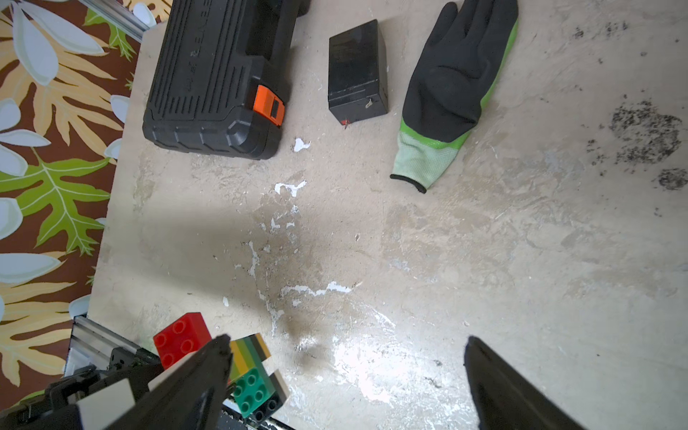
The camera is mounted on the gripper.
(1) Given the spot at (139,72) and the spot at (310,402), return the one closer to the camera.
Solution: The spot at (310,402)
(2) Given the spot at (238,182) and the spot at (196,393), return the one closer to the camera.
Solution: The spot at (196,393)
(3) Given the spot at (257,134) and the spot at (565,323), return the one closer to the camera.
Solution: The spot at (565,323)
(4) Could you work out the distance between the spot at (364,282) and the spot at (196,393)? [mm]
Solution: 250 mm
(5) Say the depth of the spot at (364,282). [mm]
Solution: 316 mm
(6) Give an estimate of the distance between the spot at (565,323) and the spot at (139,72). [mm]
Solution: 957 mm
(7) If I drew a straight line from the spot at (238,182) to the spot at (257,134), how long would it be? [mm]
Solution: 117 mm
